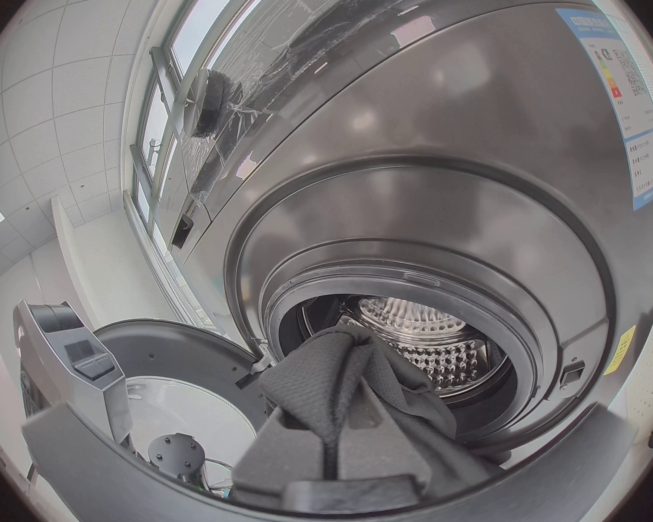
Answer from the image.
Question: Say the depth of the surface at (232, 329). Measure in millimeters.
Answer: 311

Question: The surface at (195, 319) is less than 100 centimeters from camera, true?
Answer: nope

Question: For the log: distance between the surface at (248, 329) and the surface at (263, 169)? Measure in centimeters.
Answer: 25.4

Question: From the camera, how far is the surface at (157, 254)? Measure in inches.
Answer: 105.1

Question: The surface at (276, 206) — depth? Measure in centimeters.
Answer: 13.9

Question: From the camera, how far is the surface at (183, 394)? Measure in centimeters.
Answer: 21.4

